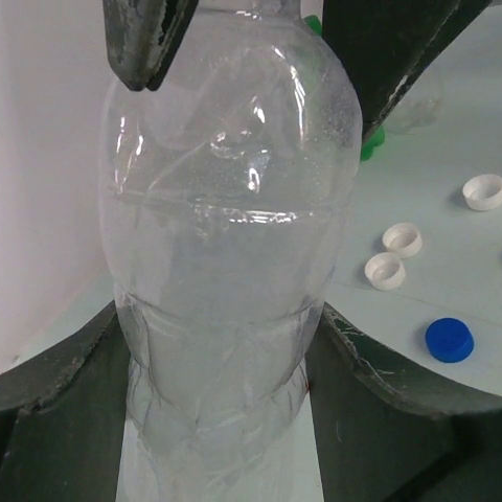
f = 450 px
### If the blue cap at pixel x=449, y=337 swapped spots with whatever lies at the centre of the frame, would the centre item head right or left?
Right.

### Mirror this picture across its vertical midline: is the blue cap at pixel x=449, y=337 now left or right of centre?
Left.

